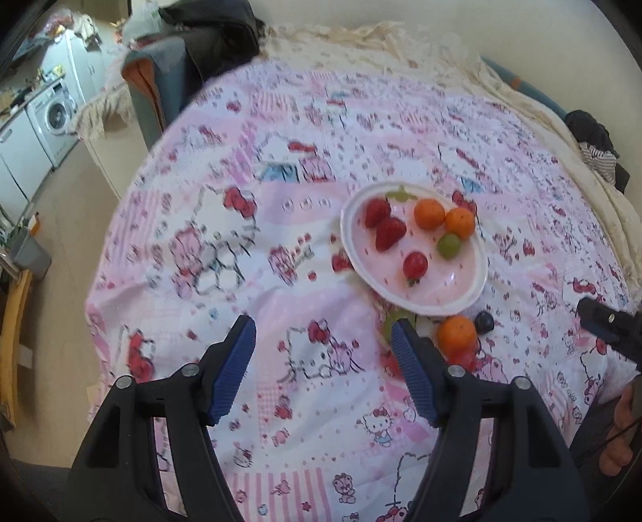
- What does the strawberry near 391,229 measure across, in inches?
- 1.2 inches.
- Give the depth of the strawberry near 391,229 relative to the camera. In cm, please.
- 27.8 centimeters.
